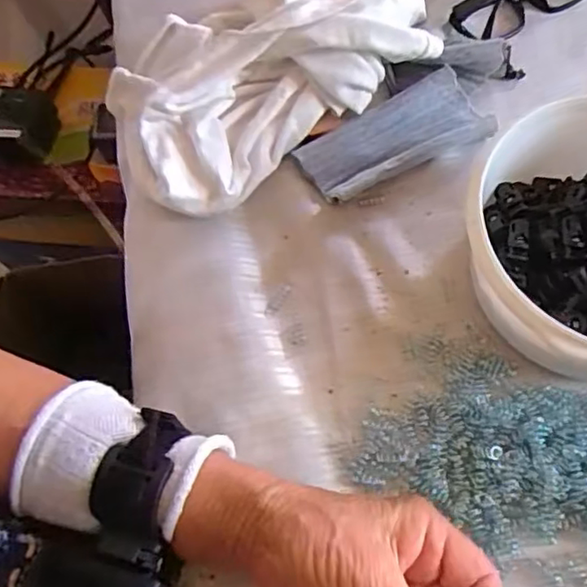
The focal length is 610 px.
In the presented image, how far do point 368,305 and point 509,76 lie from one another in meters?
0.21

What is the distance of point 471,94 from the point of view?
432 millimetres

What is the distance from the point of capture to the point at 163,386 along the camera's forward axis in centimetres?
37.1

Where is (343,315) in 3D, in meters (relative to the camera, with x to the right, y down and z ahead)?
(0.033, 0.014, 0.377)

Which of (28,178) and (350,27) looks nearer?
(350,27)

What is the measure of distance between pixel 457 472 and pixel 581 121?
0.22 meters

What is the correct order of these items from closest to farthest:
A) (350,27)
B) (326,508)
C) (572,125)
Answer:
(326,508)
(572,125)
(350,27)

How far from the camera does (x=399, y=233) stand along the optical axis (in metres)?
0.40

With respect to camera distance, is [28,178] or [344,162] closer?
[344,162]

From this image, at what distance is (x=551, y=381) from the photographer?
0.34 meters

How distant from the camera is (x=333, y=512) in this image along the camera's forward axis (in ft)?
0.90

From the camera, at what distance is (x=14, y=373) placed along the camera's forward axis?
340 millimetres

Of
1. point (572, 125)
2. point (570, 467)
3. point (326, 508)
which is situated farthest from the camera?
point (572, 125)

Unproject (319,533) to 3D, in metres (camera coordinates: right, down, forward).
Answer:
(0.013, 0.105, 0.268)

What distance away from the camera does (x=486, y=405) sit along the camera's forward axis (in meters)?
0.33

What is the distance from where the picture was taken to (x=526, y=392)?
33.6cm

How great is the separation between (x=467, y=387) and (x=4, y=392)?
9.60 inches

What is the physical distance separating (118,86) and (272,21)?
125 millimetres

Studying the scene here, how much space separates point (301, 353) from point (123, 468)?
11.8cm

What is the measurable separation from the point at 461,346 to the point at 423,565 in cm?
12.8

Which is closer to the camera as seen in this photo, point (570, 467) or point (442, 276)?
point (570, 467)

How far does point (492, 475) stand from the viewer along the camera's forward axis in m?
0.32

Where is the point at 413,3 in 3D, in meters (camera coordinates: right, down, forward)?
(0.086, -0.202, 0.420)
